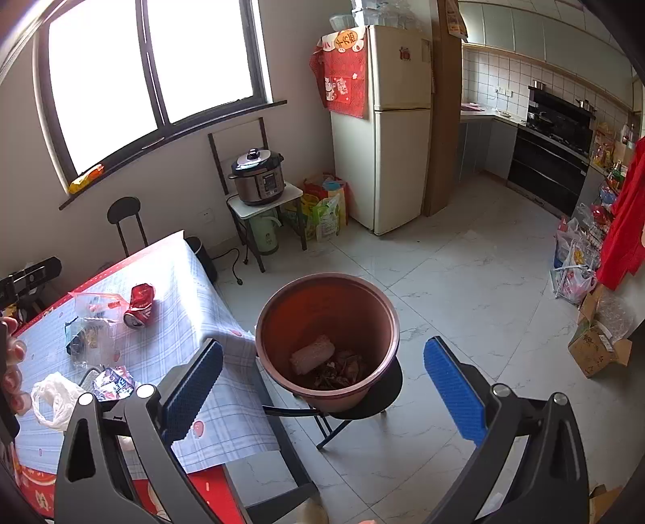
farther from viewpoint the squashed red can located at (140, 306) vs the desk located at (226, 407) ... the squashed red can
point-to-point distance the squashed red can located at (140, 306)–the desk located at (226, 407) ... 31 centimeters
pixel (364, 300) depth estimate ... 50 centimeters
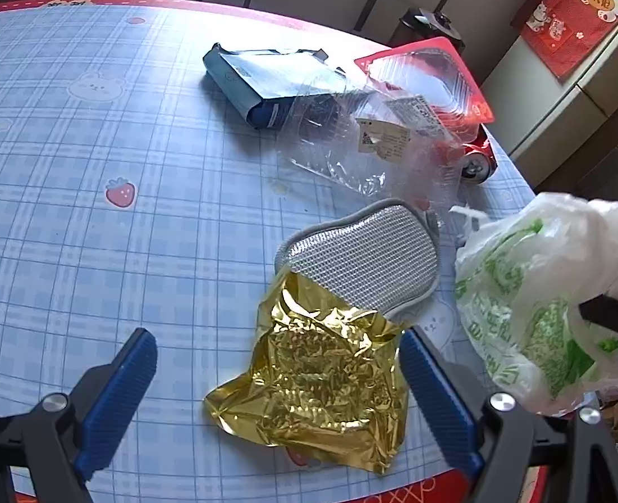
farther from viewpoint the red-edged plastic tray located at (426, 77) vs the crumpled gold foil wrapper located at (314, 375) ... the red-edged plastic tray
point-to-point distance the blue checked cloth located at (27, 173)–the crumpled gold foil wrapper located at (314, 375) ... 28 centimeters
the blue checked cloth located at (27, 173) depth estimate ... 21 centimeters
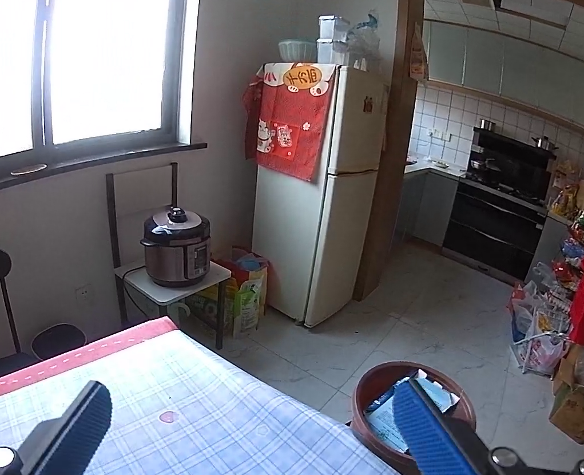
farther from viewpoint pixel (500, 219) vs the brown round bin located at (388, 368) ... pixel (500, 219)
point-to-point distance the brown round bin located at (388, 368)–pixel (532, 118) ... 345 centimeters
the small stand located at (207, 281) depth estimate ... 143 centimeters
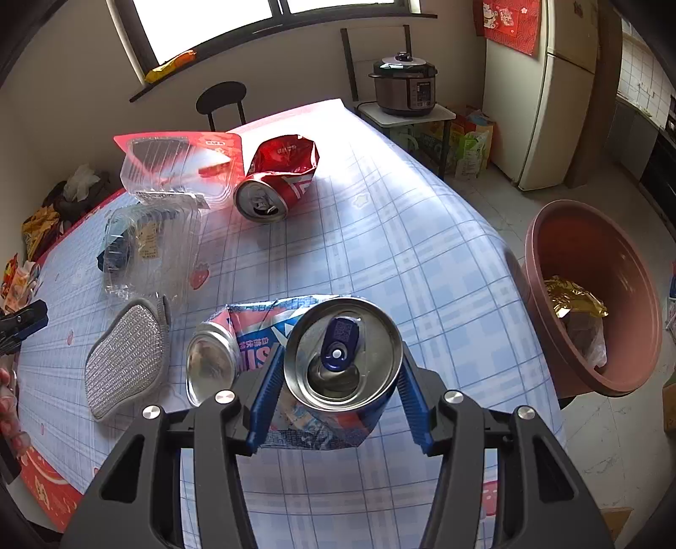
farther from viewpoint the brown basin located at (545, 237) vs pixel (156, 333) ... the brown basin located at (545, 237)
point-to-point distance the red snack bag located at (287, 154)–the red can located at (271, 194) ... 7 centimeters
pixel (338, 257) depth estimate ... 21 centimeters
